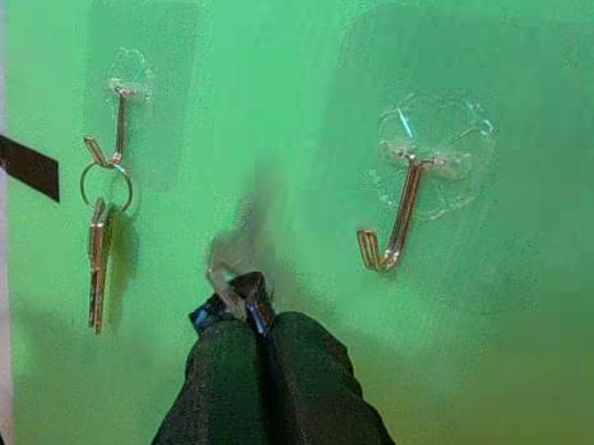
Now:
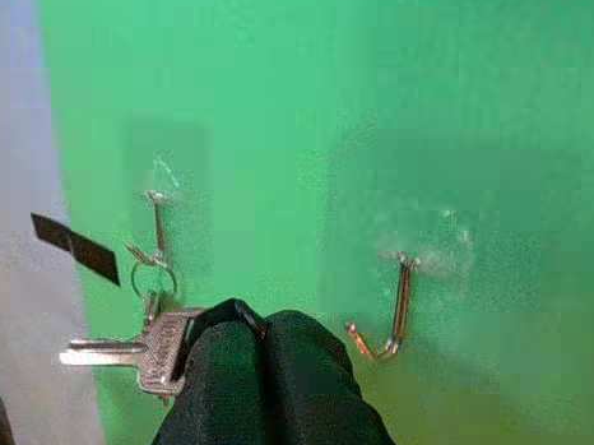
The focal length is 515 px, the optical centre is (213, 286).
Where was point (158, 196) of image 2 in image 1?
[124, 91]
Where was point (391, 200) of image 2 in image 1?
[409, 91]
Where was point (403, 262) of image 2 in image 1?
[412, 162]
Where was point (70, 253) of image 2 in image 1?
[1, 166]
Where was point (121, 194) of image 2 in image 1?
[77, 90]
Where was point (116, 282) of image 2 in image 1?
[56, 198]
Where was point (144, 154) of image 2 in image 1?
[113, 42]
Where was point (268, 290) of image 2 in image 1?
[243, 196]
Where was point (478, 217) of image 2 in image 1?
[508, 107]
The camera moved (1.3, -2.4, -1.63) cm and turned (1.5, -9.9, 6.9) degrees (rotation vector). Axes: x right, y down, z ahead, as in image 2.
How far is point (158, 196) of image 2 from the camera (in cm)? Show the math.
Match in image 1: (124, 91)
Lens distortion: small
With the camera's turn undone = (124, 91) rotated by (-1.5, 9.9, -6.9) degrees = (193, 116)
Parallax in y = 116 − 196 = -80 px
Pixels from centre = 116 − 286 = -170 px
Depth = (focal length × move down − pixels from centre × move ahead) ÷ parallax = (515 × (-2.4) − (-170) × (-1.63)) ÷ (-80) = (-1236 − 277.1) ÷ (-80) = -1513.1 ÷ (-80) = 18.9 cm
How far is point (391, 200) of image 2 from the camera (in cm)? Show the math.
Match in image 1: (409, 91)
Lens distortion: small
With the camera's turn undone = (409, 91) rotated by (-1.5, 9.9, -6.9) degrees = (489, 62)
Parallax in y = 62 − 200 = -138 px
Pixels from centre = 62 − 286 = -224 px
Depth = (focal length × move down − pixels from centre × move ahead) ÷ parallax = (515 × (-2.4) − (-224) × (-1.63)) ÷ (-138) = (-1236 − 365.12) ÷ (-138) = -1601.12 ÷ (-138) = 11.6 cm
